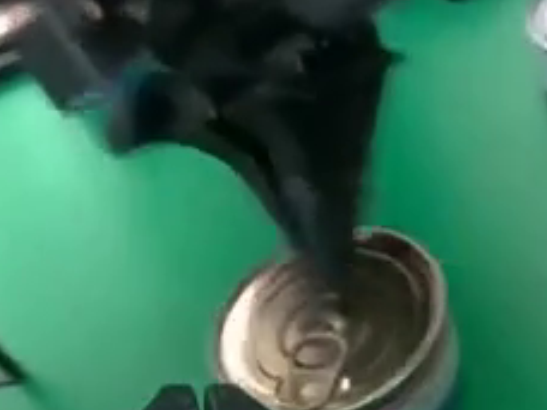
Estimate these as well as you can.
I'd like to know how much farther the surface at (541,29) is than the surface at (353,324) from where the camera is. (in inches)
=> approx. 3.6 inches
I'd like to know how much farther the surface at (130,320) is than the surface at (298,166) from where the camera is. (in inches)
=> approx. 4.6 inches
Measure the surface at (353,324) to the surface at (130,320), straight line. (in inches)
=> approx. 5.9 inches
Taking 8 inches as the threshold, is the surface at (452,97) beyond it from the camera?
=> yes
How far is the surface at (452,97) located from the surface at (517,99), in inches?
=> approx. 1.3 inches
